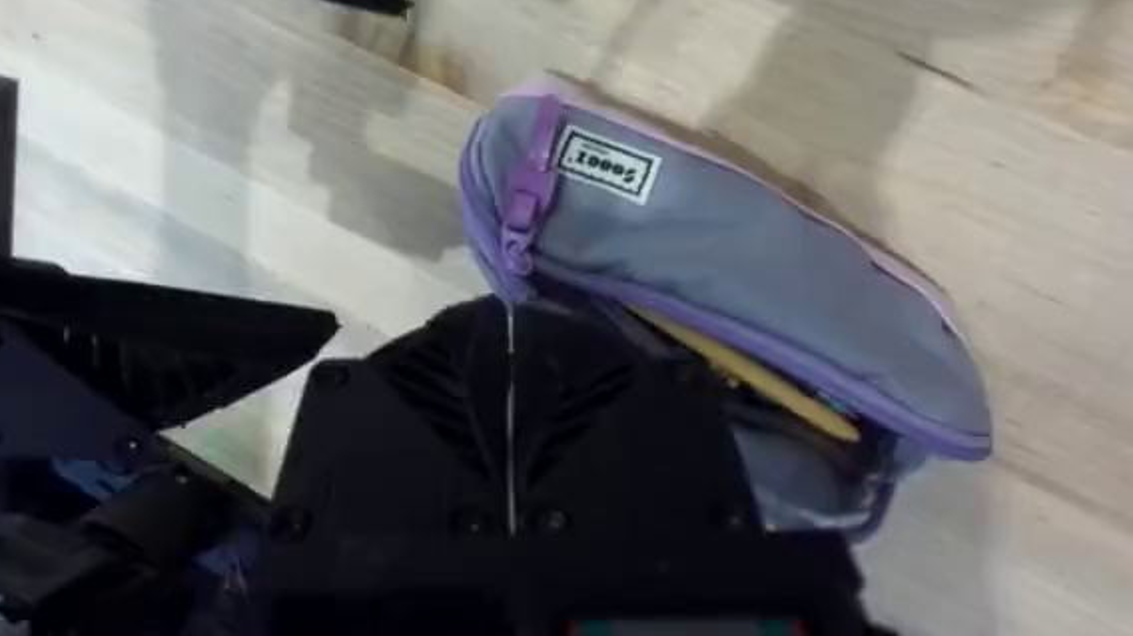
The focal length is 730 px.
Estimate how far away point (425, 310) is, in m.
0.387
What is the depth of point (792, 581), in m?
0.098
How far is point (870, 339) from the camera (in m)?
0.239
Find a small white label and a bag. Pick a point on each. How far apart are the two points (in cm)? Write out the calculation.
Small white label: at (603, 164), depth ≈ 28.0 cm
Bag: at (621, 224), depth ≈ 27.2 cm
Gap in the image plane ≈ 2.4 cm
Depth gap = 28.0 - 27.2 = 0.8 cm
Straight-line distance = sqrt(gap in the image plane^2 + depth gap^2) = sqrt(2.4^2 + 0.8^2) = 2.5 cm
